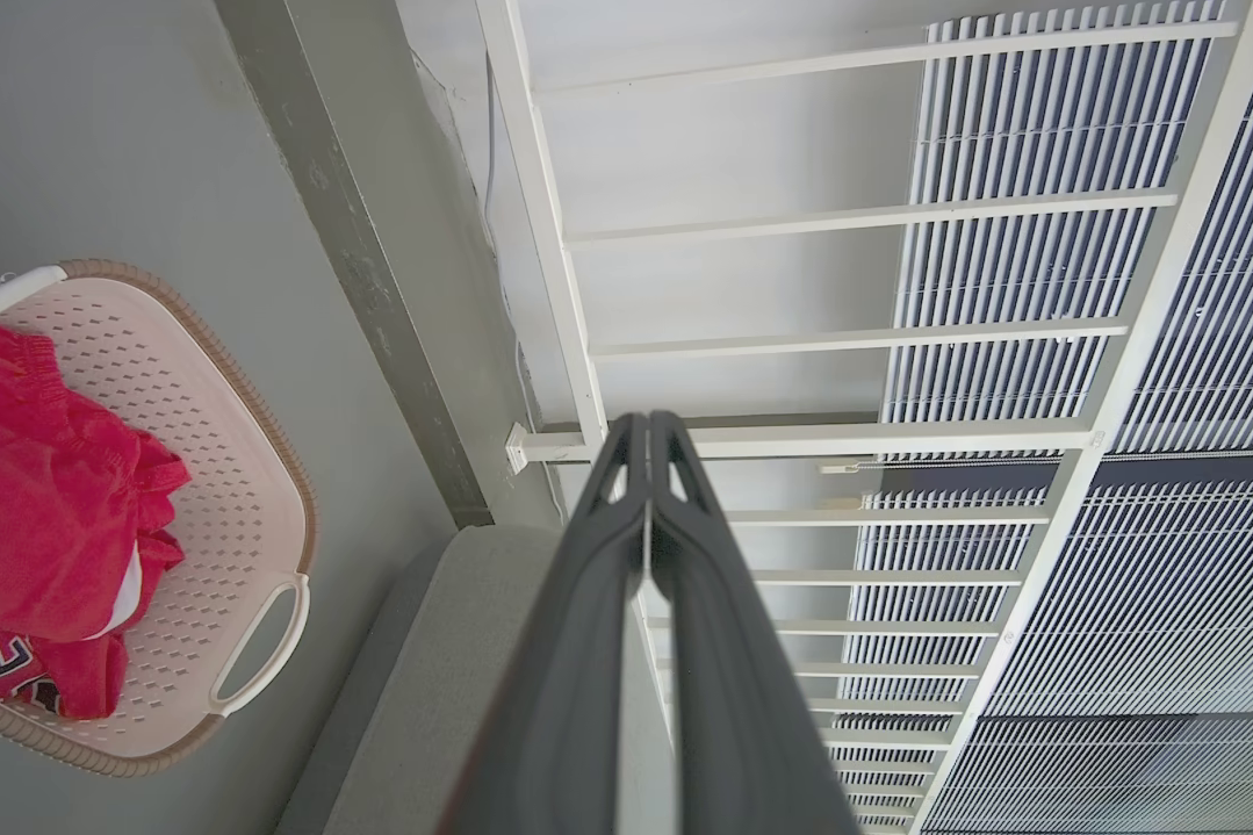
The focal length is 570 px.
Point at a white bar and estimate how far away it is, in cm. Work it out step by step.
Pixel: (1135, 198)
Edge pixels: (565, 240), (1175, 195)
Size in pixels = √((1175 − 565)² + (240 − 195)²) = 612 px
Physical size ≈ 76.6 cm
Distance = focal length × physical size / size in pixels = 570 × 76.6 / 612 = 71.3 cm
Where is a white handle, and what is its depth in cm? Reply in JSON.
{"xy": [222, 705], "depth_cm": 36.4}
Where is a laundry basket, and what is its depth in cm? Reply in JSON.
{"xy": [144, 360], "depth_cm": 37.5}
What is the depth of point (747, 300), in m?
1.071
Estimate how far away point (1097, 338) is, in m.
0.825
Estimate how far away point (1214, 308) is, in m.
0.834
